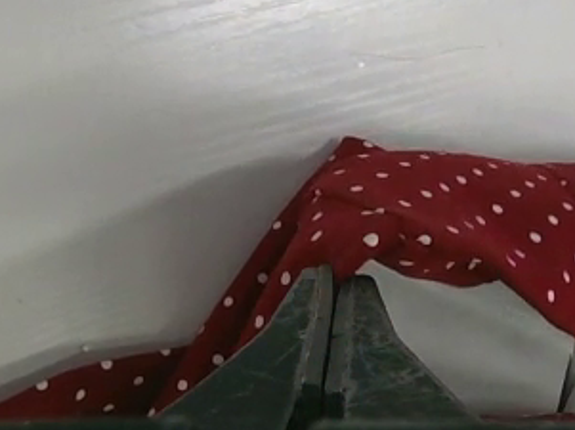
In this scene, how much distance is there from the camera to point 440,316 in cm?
25.3

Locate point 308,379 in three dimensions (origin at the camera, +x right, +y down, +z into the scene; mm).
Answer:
(3, 20, 91)

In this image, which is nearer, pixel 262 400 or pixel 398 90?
pixel 262 400

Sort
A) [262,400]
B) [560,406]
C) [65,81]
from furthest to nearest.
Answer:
[560,406] > [65,81] > [262,400]

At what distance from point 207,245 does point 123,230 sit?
2.5 centimetres

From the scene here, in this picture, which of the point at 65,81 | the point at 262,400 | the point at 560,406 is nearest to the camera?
the point at 262,400

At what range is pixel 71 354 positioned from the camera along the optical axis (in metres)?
0.215

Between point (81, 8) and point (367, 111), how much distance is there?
88 mm

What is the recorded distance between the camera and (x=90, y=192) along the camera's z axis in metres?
0.208

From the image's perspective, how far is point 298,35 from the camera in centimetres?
22.1

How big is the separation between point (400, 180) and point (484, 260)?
1.24 inches

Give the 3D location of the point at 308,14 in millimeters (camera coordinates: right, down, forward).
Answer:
(7, -59, 221)

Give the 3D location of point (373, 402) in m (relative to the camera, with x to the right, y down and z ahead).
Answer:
(0.010, 0.021, 0.082)

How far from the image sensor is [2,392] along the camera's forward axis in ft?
0.690

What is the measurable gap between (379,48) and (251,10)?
0.043 m

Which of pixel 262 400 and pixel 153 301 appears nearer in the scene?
pixel 262 400

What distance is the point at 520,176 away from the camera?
0.743ft

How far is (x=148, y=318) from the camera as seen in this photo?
221 mm

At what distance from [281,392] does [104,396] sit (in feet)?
0.446

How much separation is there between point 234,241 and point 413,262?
0.188 feet

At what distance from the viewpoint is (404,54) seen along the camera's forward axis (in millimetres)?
234

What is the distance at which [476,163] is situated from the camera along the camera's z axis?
8.77 inches
